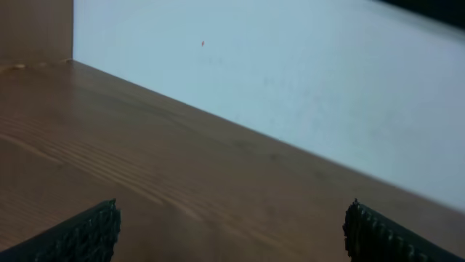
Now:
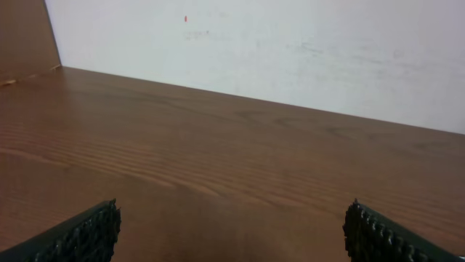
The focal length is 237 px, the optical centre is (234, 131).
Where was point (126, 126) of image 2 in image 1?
[125, 133]
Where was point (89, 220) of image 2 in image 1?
on the gripper
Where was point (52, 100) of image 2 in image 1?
[58, 92]
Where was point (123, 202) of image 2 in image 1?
hidden
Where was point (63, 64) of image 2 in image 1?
[74, 58]
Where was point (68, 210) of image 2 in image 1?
[55, 210]
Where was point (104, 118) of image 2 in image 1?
[106, 121]
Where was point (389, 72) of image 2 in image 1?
[378, 131]
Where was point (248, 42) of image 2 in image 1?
[256, 77]
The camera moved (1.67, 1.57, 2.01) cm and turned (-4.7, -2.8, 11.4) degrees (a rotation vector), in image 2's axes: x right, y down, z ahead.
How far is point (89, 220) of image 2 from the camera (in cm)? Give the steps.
In image 1: it moves with the camera, so can't triangulate
Depth by eye: about 7.6 cm
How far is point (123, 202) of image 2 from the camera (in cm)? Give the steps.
In image 1: hidden, so can't triangulate
Depth by eye: about 29.0 cm
